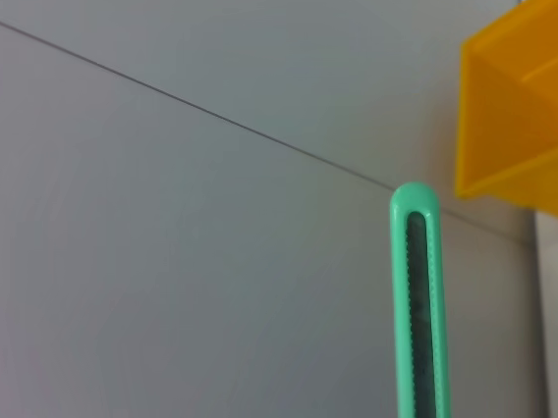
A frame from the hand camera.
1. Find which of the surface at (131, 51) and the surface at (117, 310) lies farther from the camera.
The surface at (131, 51)
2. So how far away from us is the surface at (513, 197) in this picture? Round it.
43 cm
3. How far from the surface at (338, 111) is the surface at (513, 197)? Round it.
14 cm
